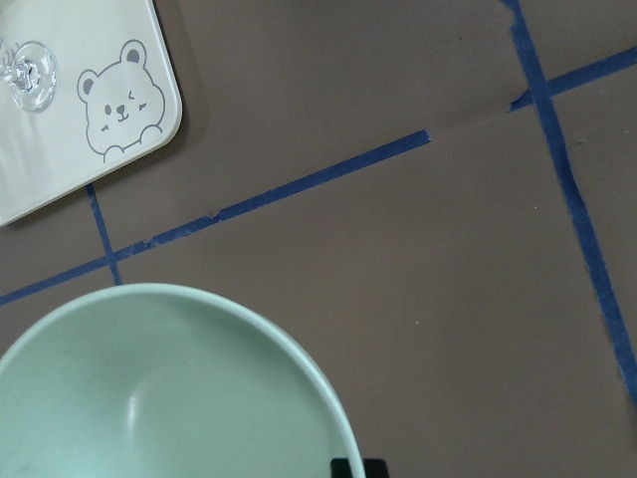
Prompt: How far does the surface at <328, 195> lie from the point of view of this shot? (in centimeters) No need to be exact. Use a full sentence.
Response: From where the picture was taken, the surface at <328, 195> is about 35 cm away.

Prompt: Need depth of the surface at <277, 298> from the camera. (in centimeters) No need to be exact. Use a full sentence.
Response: The picture puts the surface at <277, 298> at a depth of 38 cm.

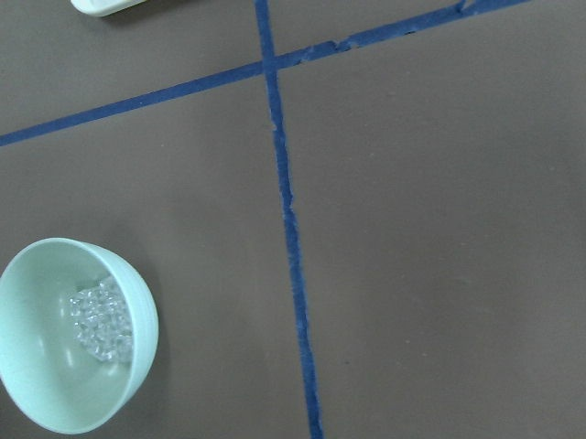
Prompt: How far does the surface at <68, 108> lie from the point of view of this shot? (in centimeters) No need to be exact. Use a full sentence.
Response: From where the picture was taken, the surface at <68, 108> is about 37 cm away.

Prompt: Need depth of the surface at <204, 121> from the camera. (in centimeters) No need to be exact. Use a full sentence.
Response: The picture puts the surface at <204, 121> at a depth of 32 cm.

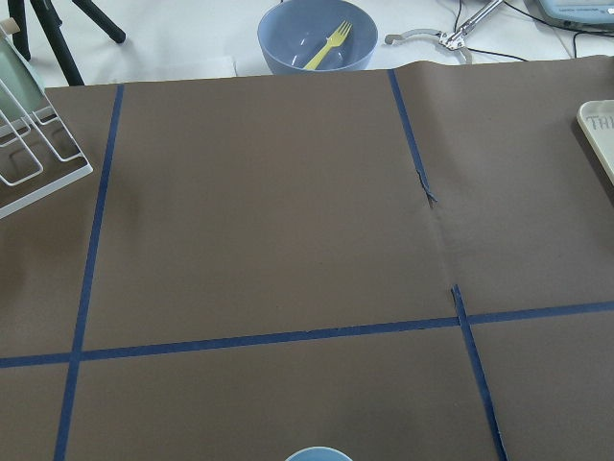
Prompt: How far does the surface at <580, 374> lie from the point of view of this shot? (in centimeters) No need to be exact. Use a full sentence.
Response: From where the picture was taken, the surface at <580, 374> is about 45 cm away.

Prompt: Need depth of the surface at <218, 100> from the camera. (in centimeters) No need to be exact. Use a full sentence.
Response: The picture puts the surface at <218, 100> at a depth of 63 cm.

